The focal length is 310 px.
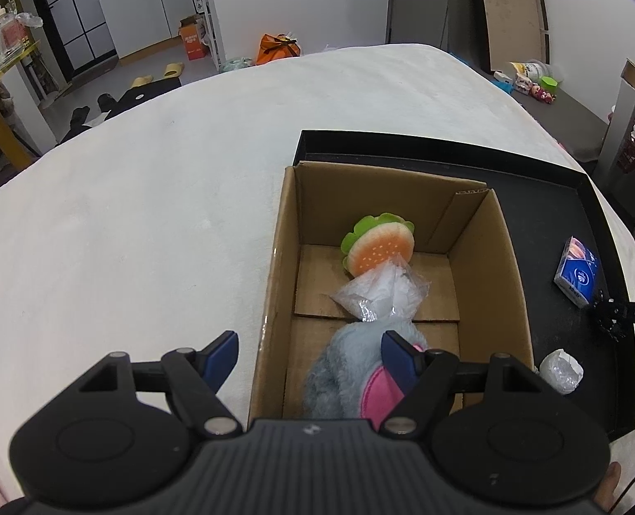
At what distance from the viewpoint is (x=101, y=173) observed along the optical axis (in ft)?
1.280

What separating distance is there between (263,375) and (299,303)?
11.6 cm

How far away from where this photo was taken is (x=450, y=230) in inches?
9.73

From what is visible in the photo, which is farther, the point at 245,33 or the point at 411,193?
the point at 245,33

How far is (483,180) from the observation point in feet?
1.110

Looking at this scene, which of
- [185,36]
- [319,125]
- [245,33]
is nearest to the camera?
[319,125]

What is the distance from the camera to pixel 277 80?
0.490 m

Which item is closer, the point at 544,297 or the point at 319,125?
the point at 544,297

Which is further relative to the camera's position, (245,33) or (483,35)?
(245,33)

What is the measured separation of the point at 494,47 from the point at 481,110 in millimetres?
382

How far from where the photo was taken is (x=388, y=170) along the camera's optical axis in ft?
0.677

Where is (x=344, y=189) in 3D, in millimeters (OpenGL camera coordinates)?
(20, 50, -222)

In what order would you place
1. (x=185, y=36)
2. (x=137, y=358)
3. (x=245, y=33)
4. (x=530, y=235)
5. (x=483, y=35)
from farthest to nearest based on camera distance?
(x=185, y=36), (x=245, y=33), (x=483, y=35), (x=530, y=235), (x=137, y=358)

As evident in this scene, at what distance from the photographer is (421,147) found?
1.111ft

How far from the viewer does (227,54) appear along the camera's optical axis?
1.211 m

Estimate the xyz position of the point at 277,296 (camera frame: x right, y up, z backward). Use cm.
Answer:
(-2.2, -2.1, -16.7)

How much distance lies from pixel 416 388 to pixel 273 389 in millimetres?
110

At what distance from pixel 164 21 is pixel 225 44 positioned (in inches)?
49.77

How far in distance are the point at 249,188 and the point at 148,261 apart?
14.3cm

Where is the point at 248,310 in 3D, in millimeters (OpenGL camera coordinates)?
(-62, -47, -268)

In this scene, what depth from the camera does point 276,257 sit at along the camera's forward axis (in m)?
0.173

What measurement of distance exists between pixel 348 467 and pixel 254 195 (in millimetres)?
321

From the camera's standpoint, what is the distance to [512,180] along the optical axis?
1.112 feet
